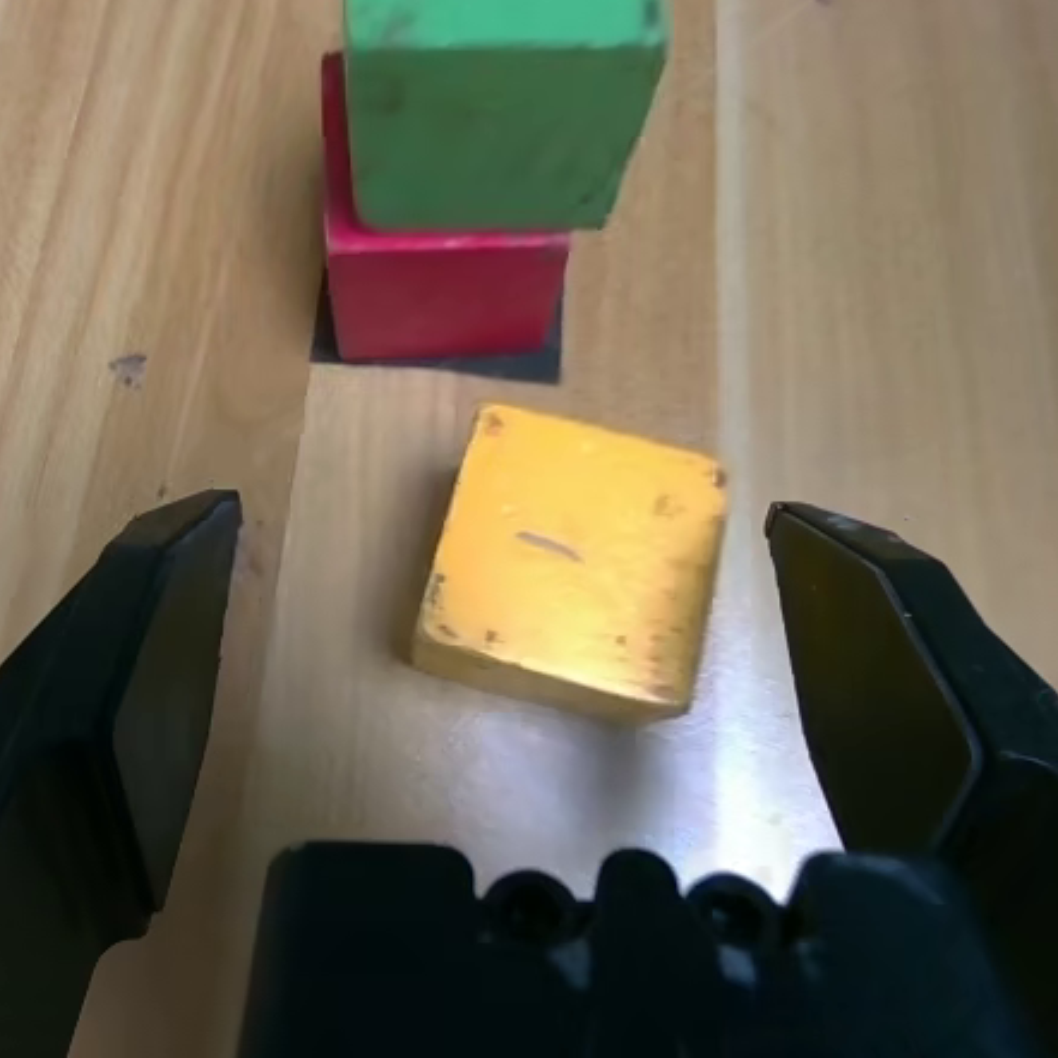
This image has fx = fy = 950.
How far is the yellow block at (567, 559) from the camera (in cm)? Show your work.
Physical span ≈ 3.9 cm
Opposite edges: (442, 531), (711, 593)
Apparent span = √((711 − 442)² + (593 − 531)²) = 276 px
Distance = focal length × physical span / apparent span = 950 × 3.9 / 276 = 13.4 cm
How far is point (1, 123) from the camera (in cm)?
20.2
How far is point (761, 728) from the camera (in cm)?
16.5
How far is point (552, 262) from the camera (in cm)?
15.6
